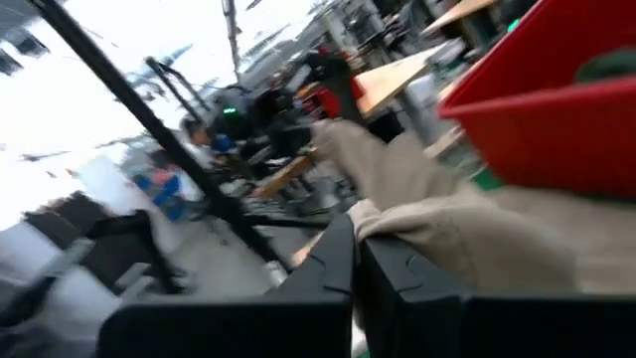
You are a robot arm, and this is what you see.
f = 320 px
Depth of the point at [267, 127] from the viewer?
20.8 inches from the camera.

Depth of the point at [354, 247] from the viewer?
3.3 inches from the camera.

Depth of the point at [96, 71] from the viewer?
24.0 inches from the camera.

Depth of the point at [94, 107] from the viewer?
152.0 inches from the camera.

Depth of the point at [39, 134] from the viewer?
142.8 inches from the camera.

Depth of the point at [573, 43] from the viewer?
28.0 inches from the camera.

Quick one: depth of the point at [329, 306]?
1.4 inches or so.

